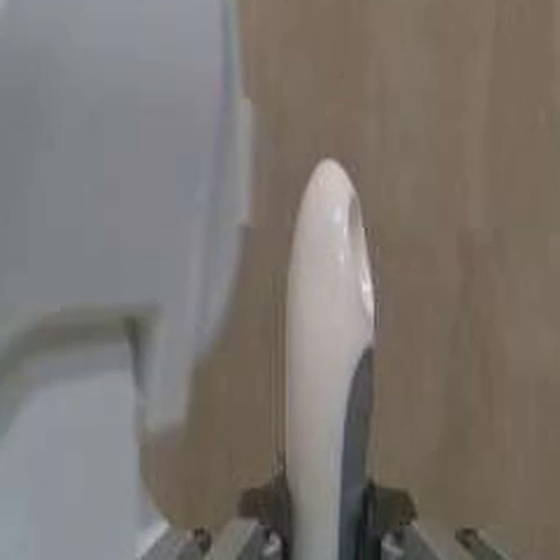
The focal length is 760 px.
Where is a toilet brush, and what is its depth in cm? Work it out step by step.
Pixel: (328, 382)
Opposite edges: (286, 378), (372, 381)
Span in the image = √((372 - 286)² + (381 - 378)²) = 86 px
Real span ≈ 2.1 cm
Distance = focal length × real span / span in the image = 760 × 2.1 / 86 = 18.6 cm
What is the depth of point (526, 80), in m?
0.522
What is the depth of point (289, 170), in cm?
65.1
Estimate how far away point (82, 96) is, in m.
0.241
